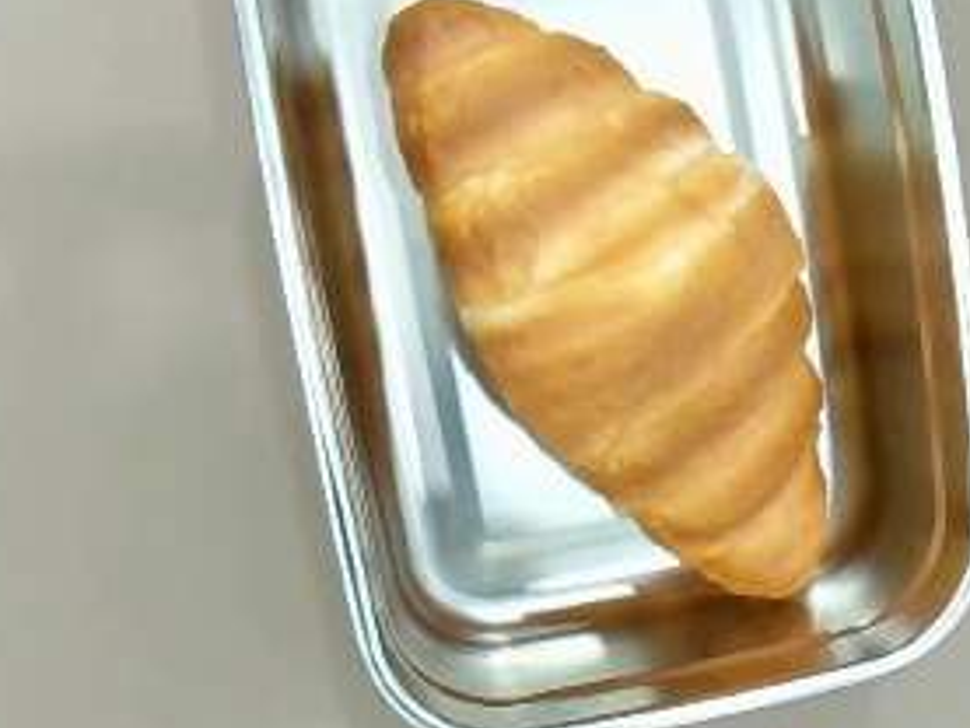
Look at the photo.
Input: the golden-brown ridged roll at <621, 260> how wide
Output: 0.070 m
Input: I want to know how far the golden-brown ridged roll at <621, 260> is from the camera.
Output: 0.249 m
